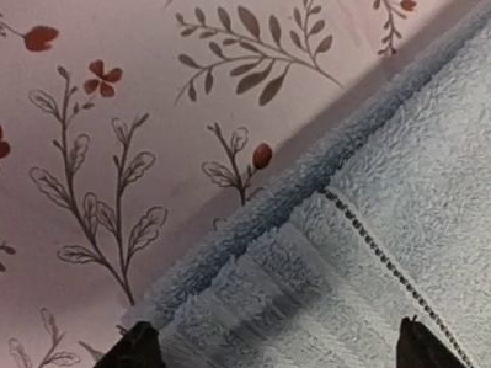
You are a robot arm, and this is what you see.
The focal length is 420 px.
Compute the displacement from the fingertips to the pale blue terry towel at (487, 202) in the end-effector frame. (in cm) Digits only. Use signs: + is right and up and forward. 7.1, 0.9, 4.5
